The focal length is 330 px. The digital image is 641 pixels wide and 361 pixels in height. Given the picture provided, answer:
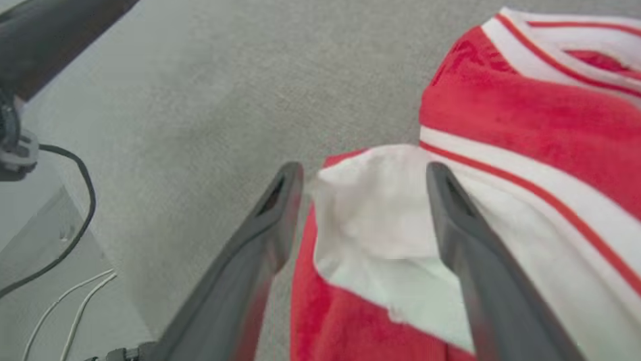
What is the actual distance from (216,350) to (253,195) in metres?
0.146

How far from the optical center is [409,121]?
17.0cm

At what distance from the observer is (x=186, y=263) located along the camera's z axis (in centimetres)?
21.7

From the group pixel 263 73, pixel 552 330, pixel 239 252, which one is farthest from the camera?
pixel 263 73

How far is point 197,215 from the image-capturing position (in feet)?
0.737

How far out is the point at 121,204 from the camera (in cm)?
26.7

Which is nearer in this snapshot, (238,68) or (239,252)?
(239,252)

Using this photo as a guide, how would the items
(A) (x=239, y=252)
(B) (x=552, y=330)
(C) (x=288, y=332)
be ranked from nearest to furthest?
(B) (x=552, y=330) → (A) (x=239, y=252) → (C) (x=288, y=332)

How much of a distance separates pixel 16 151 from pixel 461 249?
0.191 metres

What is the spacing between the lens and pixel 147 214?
249 millimetres

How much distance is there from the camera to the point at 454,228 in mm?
82

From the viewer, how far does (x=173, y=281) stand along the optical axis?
0.217 m

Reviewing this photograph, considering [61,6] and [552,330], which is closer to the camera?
[552,330]

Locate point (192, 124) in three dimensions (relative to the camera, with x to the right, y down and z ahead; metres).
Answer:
(-0.095, -0.043, 0.254)

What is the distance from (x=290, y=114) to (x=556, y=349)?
182 millimetres

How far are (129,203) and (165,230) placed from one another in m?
0.050

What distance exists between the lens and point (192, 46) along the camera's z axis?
292mm

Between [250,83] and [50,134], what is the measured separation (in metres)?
0.263

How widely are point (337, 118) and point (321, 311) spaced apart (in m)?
0.103

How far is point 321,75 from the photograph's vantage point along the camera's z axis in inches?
8.27

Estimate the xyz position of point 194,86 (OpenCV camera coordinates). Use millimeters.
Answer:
(-99, -75, 268)

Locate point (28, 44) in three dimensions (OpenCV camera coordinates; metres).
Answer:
(-0.109, -0.051, 0.128)

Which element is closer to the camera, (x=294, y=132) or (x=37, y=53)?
(x=37, y=53)
